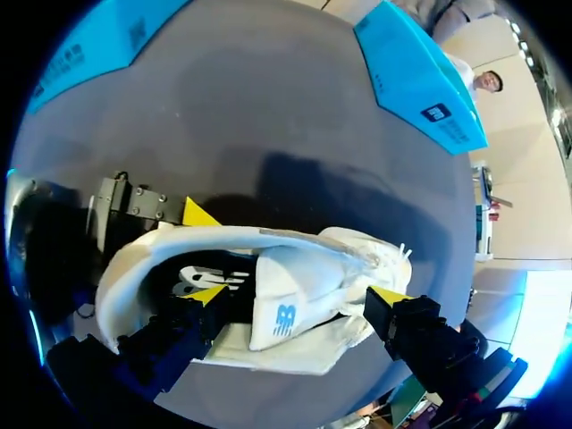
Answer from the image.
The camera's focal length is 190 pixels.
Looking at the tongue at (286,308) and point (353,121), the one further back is point (353,121).
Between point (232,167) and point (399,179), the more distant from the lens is point (399,179).
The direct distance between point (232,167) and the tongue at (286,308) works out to 14.1 cm.
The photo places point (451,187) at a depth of 38.7 cm.
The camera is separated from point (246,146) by 17.9 cm.
